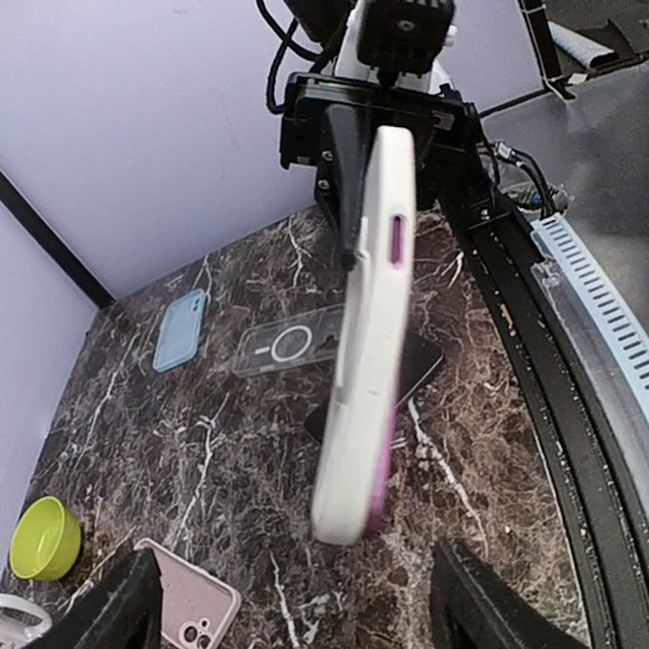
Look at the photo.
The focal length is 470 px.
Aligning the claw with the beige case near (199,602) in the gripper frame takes 0.083 metres left and 0.291 metres down.
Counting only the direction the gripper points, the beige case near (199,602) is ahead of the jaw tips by 0.171 metres.
